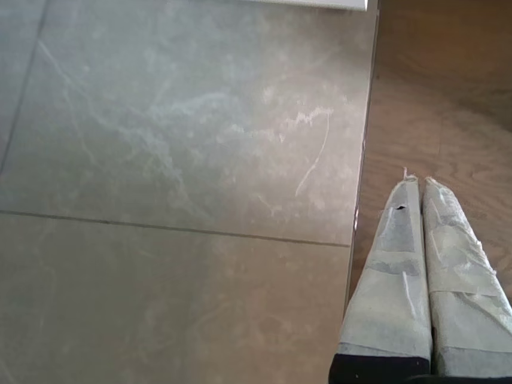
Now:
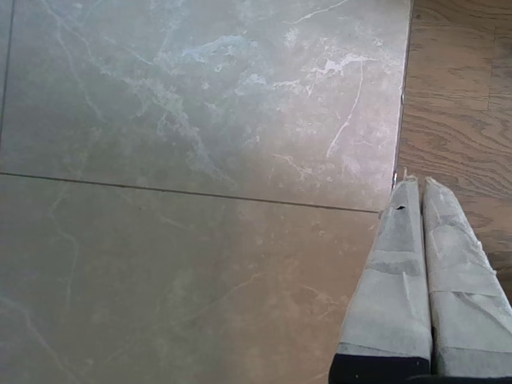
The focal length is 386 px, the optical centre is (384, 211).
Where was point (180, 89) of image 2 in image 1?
[168, 137]
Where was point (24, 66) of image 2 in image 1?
[31, 118]
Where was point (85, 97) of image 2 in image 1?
[82, 143]
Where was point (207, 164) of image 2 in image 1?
[186, 202]
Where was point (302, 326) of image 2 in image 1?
[267, 355]
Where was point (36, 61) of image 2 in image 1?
[42, 113]
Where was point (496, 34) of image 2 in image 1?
[444, 91]
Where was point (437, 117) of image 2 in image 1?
[394, 161]
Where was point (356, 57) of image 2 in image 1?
[323, 110]
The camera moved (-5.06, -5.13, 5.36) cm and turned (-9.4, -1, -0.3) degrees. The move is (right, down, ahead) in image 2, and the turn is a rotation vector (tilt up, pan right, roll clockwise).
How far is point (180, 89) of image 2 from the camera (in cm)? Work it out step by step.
Match in image 1: (168, 137)
Lens distortion: small
Without the rotation = (168, 137) rotated by (9.4, 1, 0.3) degrees = (168, 68)
Parallax in y = 68 − 89 = -21 px
Pixels from centre = 68 − 211 = -143 px
Depth = (focal length × move down − pixels from centre × move ahead) / parallax = (386 × (-5.13) − (-143) × 5.36) / (-21) = (-1980.18 − (-766.48)) / (-21) = -1213.7 / (-21) = 57.8 cm
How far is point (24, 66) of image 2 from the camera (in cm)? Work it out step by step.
Match in image 1: (31, 118)
Lens distortion: too large to triangulate
Depth ≈ 59.4 cm
